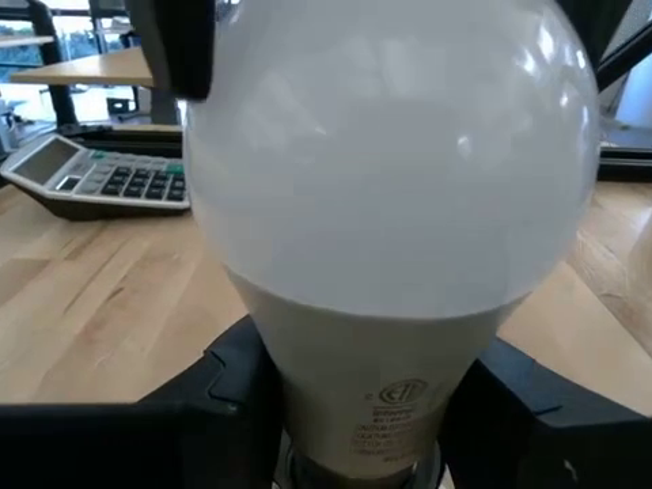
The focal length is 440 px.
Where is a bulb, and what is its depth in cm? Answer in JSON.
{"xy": [391, 129], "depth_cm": 5.0}
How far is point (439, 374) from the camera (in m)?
0.064
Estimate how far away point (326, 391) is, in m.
0.068
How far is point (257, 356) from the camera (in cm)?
7.5
